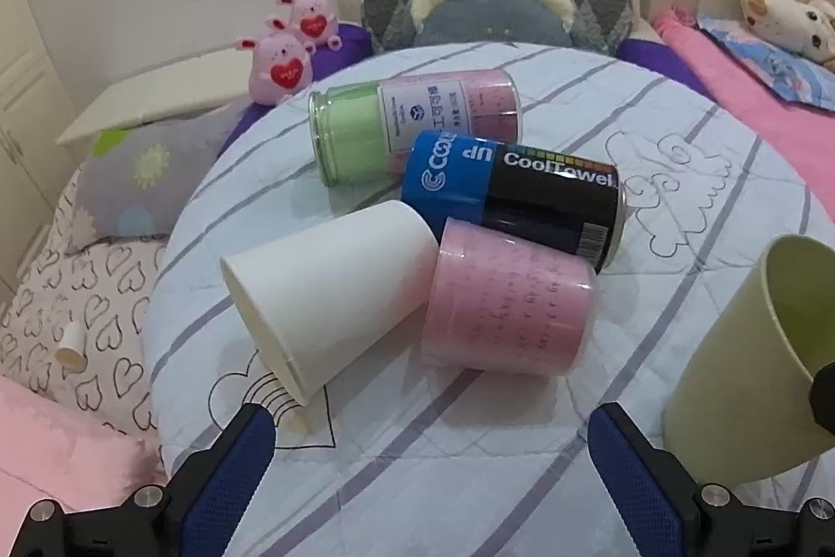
Operator: From the camera's angle, does the white paper cup seen at <328, 292> head right if it's pushed away from the pink cup seen at <507, 299>?
Robot: no
Operator: If the green cup seen at <776, 375> were stacked directly on top of the pink cup seen at <507, 299>, which way would the green cup seen at <776, 375> have to shift sideways in the image: left or right?
Robot: left
Operator: Would it be wrong to say the green cup seen at <776, 375> is in the right half of the picture?
Robot: no
